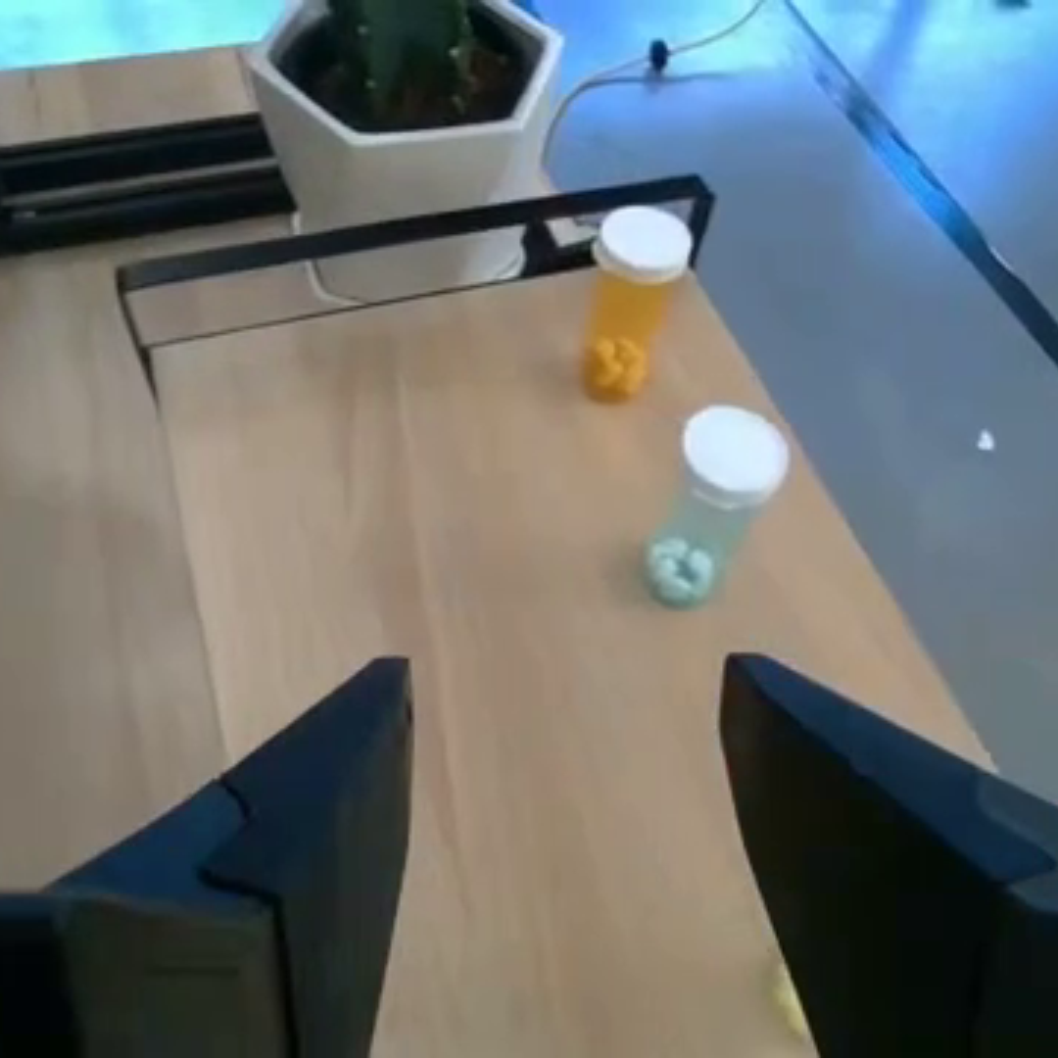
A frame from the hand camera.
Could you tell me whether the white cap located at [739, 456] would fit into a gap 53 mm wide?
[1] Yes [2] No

[1]

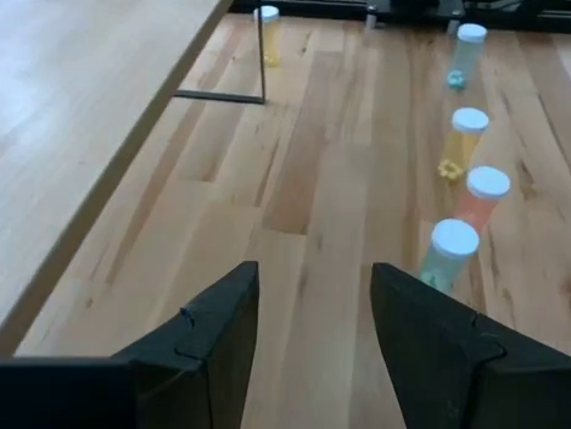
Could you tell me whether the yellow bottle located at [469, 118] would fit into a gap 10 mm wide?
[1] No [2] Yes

[1]

